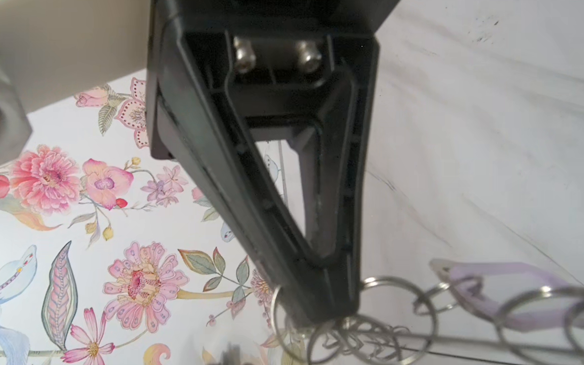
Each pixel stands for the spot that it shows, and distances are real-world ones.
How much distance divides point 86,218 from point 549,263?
636 mm

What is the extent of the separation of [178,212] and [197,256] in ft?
0.308

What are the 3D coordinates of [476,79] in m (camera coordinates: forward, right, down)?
(0.412, 0.194, -0.103)

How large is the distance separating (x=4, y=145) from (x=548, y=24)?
43.5 centimetres

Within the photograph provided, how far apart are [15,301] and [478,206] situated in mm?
642

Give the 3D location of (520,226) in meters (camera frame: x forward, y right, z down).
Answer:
(0.352, 0.204, 0.039)

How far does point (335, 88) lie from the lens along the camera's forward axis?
109mm

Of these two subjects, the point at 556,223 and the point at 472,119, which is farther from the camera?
the point at 472,119

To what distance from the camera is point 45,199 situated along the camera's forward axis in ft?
1.746

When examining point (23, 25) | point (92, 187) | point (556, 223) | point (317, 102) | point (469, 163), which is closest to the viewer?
point (23, 25)

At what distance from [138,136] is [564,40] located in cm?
65.9

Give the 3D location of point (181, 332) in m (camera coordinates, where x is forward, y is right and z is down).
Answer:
(0.563, -0.200, 0.251)

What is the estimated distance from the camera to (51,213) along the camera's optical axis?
1.731 ft

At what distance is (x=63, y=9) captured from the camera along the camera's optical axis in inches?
3.18

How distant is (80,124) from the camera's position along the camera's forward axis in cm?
62.1

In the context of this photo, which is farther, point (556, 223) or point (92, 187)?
point (92, 187)

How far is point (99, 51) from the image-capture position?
100mm

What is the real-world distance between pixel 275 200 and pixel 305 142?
40mm

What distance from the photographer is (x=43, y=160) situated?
0.556 metres

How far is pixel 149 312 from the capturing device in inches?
21.64

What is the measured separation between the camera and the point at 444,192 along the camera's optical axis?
1.389 feet

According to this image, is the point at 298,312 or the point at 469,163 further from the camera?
the point at 469,163

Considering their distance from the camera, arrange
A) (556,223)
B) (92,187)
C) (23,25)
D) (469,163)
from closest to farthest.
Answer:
(23,25), (556,223), (469,163), (92,187)
